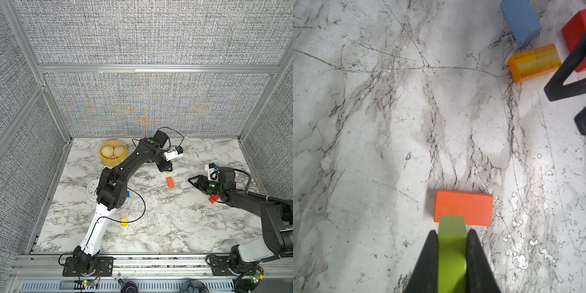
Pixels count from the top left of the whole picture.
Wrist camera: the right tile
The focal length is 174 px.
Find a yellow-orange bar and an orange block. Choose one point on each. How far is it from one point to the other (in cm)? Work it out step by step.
Yellow-orange bar: at (534, 62), depth ≈ 20.6 cm
Orange block: at (463, 206), depth ≈ 17.8 cm
Difference across the image ≈ 17.3 cm
Depth difference = 20.6 - 17.8 = 2.8 cm
Straight-line distance = √(difference across the image² + depth difference²) = √(17.3² + 2.8²) = 17.5 cm
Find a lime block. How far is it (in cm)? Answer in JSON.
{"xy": [452, 253], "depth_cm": 8.2}
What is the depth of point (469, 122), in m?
0.204
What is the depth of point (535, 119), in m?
0.214
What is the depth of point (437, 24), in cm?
21.2
